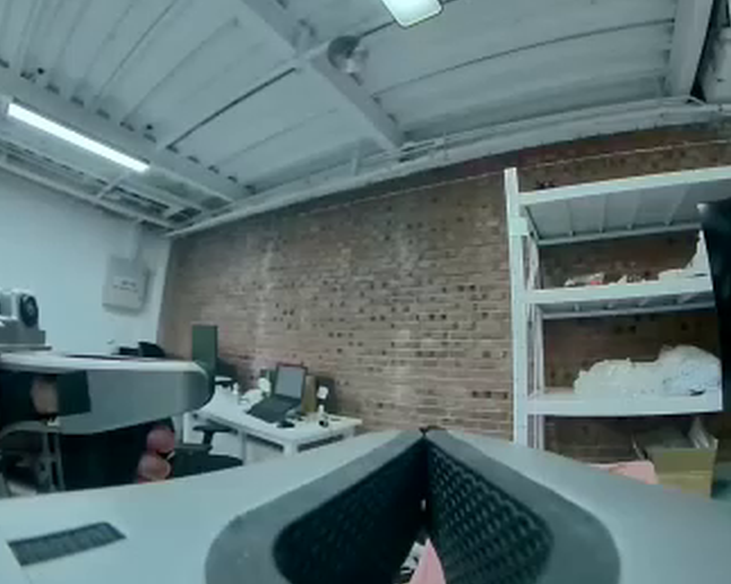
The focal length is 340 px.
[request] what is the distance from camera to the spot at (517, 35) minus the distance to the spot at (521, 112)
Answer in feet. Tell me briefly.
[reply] Looks like -2.1 ft.
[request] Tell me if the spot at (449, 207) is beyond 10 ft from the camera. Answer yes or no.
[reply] No
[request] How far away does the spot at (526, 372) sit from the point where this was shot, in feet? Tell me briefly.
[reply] 3.9 ft or so.
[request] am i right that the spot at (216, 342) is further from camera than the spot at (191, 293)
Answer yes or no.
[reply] No
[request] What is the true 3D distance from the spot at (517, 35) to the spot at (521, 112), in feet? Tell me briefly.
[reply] Roughly 2.4 ft in a straight line.
